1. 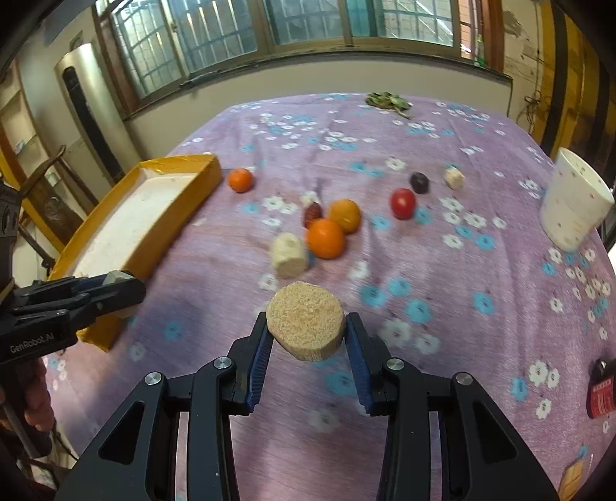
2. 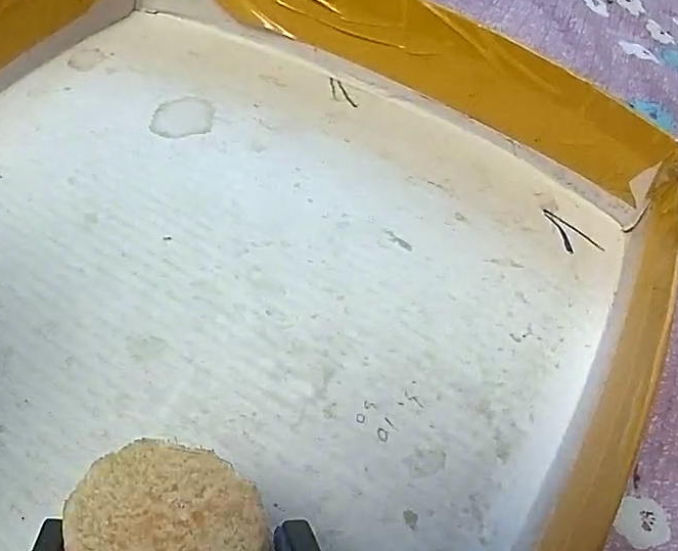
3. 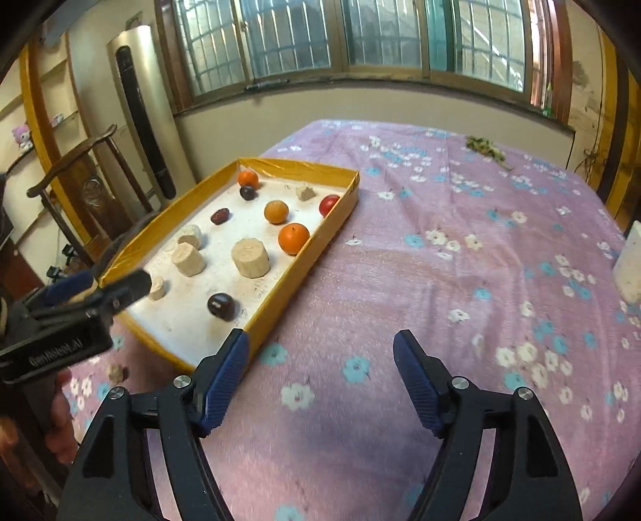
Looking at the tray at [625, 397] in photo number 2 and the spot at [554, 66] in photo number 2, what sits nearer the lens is the tray at [625, 397] in photo number 2.
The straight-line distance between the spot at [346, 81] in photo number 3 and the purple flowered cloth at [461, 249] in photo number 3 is 125.5 cm.
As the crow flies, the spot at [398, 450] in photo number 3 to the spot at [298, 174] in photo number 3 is 37.7 cm.
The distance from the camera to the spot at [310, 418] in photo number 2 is 14.7 cm.
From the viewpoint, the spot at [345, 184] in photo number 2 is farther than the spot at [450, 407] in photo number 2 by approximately 4.3 cm.
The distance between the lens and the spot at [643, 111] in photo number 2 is 26.8 cm.
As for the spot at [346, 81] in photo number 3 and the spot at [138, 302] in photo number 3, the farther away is the spot at [346, 81] in photo number 3.
